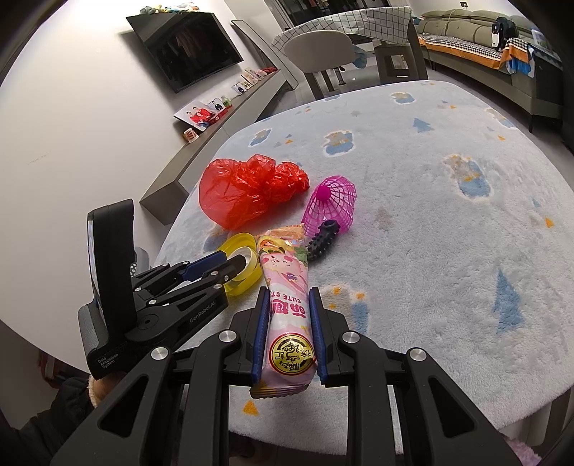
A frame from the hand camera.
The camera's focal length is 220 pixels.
> Let me know the depth of the spot at 130,338. Reply in plain English.
The depth at the spot at 130,338 is 103 millimetres.
> I need the depth offset of the spot at 360,93 relative to the spot at 447,355, please. Reply in plain English.
In this image, the spot at 360,93 is behind the spot at 447,355 by roughly 337 millimetres.
> How much is the distance from the spot at 252,57 to the spot at 447,355? Reply in plain English.
Taking depth into account, the spot at 252,57 and the spot at 447,355 are 3513 millimetres apart.
